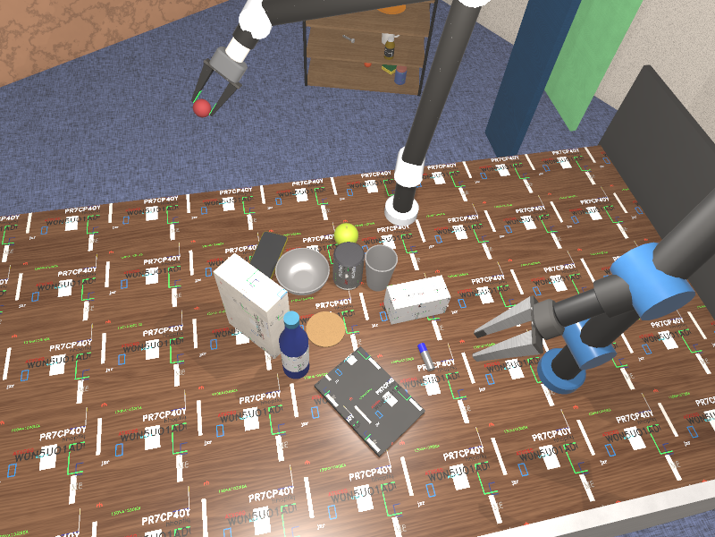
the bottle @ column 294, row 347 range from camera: 1.06 meters.
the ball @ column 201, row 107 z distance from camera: 1.25 meters.
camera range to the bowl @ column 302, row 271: 1.34 meters.
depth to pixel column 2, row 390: 1.13 meters.
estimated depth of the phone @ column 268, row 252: 1.36 meters.
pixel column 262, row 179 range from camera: 2.51 meters.
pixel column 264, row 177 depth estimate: 2.52 meters.
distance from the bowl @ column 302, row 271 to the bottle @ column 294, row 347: 0.32 meters.
